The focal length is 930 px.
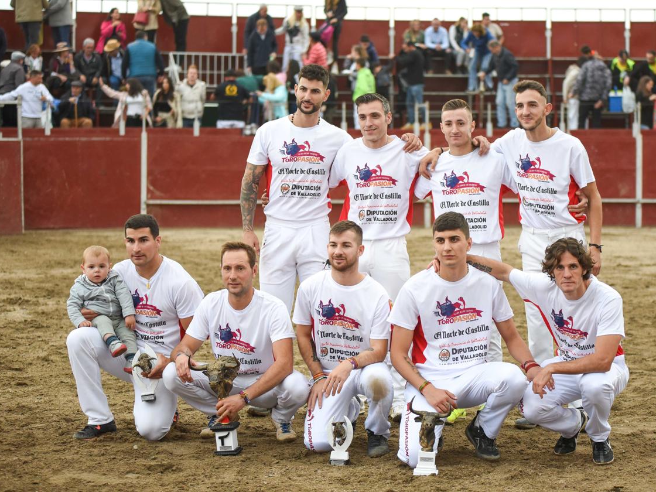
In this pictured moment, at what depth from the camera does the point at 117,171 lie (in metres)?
19.2

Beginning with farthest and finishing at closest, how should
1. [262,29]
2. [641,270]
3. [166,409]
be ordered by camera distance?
[262,29], [641,270], [166,409]

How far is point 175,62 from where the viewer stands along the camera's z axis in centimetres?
2261

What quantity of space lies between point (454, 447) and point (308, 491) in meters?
1.32

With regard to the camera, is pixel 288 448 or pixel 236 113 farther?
pixel 236 113

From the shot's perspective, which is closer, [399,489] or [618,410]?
[399,489]

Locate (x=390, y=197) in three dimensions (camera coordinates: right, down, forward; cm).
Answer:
(47, -36, 699)

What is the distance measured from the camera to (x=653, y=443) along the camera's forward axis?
6.01 meters

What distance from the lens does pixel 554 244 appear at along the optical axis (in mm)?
5698

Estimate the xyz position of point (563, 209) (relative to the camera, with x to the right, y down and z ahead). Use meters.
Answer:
(1.70, -0.26, 6.73)

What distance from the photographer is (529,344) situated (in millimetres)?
6861

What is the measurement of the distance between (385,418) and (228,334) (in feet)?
3.78

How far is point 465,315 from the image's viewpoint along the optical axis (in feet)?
19.5

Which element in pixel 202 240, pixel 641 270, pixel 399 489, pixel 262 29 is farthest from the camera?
pixel 262 29

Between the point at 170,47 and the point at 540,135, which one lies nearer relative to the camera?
the point at 540,135

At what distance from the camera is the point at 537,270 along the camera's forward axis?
6841mm

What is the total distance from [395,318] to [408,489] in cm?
118

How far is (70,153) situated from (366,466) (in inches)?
579

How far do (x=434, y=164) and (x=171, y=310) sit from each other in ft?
7.18

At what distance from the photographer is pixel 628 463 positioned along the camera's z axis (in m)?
5.60

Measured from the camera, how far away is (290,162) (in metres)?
7.26

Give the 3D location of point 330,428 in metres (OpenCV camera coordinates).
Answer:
(0.01, 1.11, 5.70)

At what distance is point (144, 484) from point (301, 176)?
9.42 ft
